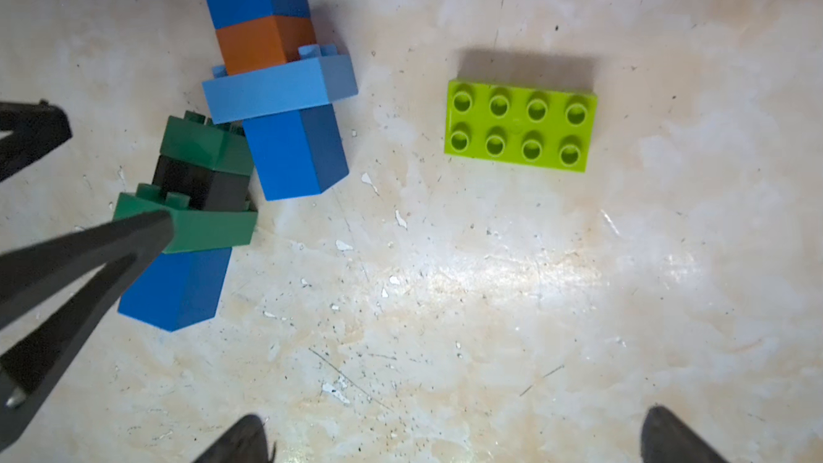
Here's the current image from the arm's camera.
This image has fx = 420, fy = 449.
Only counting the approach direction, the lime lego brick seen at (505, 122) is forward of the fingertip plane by 11.6 centimetres.
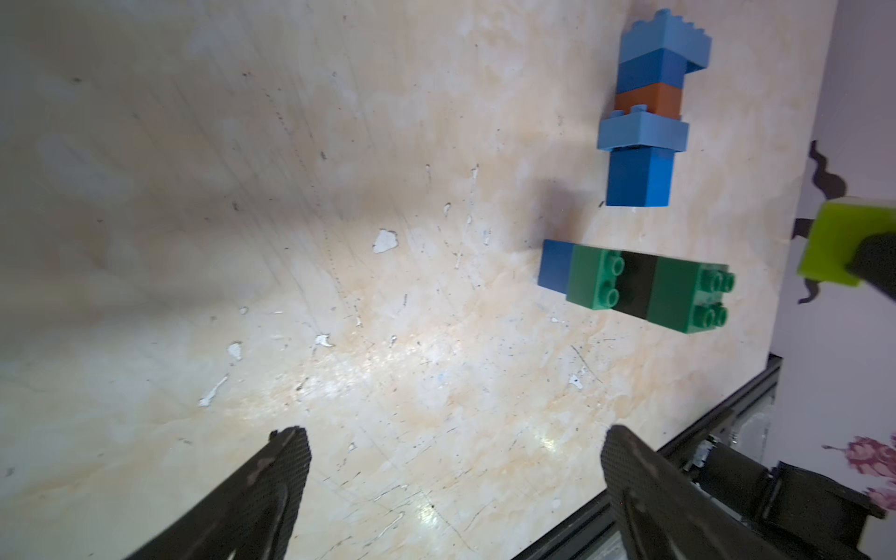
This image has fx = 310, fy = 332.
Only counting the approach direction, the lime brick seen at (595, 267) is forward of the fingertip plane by 8.8 centimetres.
